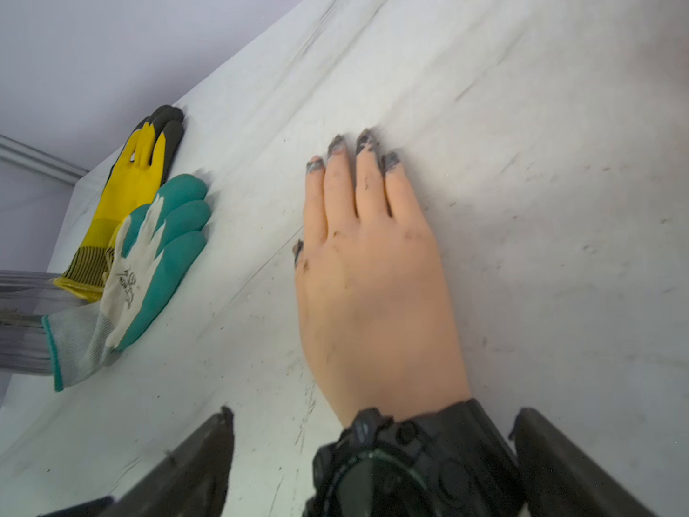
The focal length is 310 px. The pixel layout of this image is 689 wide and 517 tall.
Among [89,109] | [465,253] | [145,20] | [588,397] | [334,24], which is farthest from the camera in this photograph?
[89,109]

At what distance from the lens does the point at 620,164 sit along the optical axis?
117 mm

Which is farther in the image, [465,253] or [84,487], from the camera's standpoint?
[84,487]

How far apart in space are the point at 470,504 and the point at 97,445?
36.5 centimetres

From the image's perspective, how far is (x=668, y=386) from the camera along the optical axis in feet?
0.31

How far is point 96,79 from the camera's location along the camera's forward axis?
0.46m

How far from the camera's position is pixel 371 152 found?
0.18 meters

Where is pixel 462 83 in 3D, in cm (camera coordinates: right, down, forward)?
(6.8, -9.4, 17.2)

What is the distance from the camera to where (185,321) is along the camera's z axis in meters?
0.28

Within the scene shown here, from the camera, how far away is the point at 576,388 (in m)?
0.11

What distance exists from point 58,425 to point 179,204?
288mm

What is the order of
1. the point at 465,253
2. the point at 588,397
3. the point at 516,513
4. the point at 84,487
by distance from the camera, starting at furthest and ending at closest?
the point at 84,487 > the point at 465,253 > the point at 588,397 > the point at 516,513

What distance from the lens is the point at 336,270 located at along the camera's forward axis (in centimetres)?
14.8

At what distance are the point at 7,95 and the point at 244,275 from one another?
0.55 m

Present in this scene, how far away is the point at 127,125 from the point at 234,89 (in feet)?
1.02

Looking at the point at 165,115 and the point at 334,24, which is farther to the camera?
the point at 165,115

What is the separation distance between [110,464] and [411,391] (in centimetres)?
31.0

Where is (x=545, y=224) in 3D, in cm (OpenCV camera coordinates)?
(8.8, -1.4, 12.9)

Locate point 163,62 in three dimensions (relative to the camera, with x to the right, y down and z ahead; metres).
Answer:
(-0.234, -0.239, 0.423)

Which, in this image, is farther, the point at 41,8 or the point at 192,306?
the point at 41,8

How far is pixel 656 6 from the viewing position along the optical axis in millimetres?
122

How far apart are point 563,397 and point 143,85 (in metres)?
0.58

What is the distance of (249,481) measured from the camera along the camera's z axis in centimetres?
19.2
